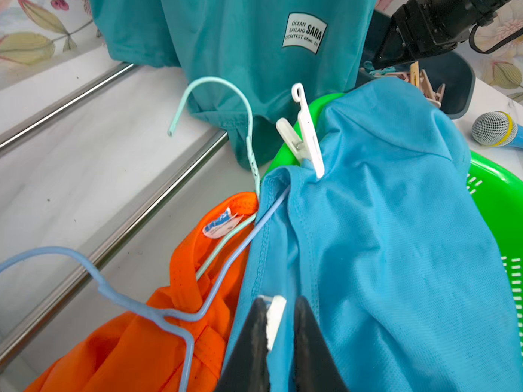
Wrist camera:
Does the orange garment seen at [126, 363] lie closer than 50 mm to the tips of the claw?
no

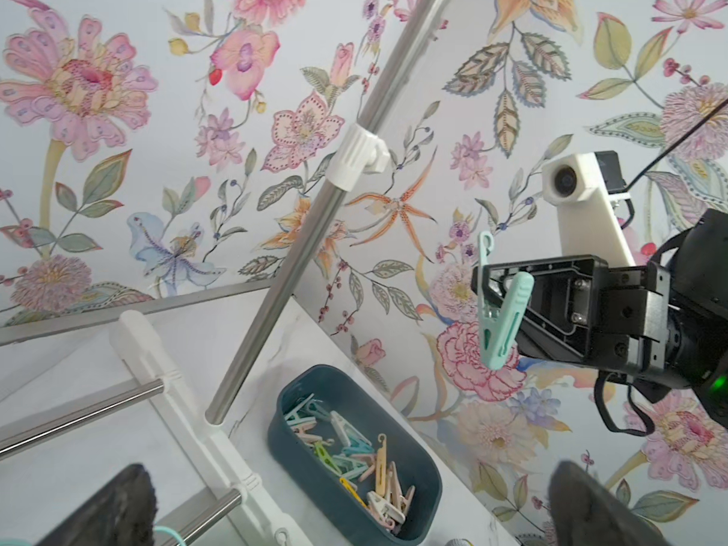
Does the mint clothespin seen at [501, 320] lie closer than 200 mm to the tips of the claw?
yes

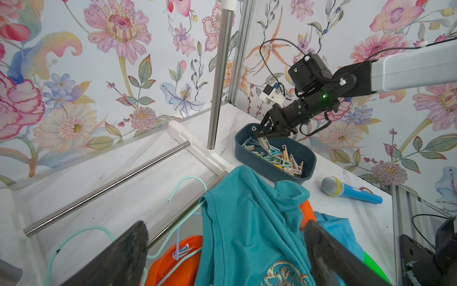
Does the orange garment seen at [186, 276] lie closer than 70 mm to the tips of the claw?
no

